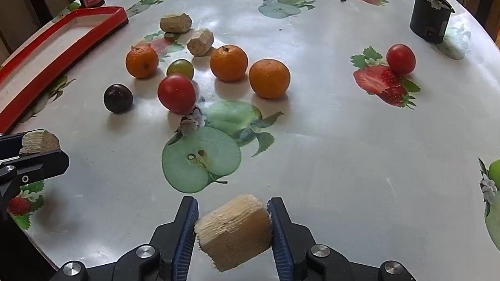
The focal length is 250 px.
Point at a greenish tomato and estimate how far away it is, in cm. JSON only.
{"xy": [182, 67], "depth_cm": 22.1}
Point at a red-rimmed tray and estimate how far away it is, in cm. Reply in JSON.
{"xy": [25, 76], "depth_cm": 32.9}
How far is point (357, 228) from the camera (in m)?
0.134
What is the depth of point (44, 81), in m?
0.268
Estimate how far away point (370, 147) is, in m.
0.168
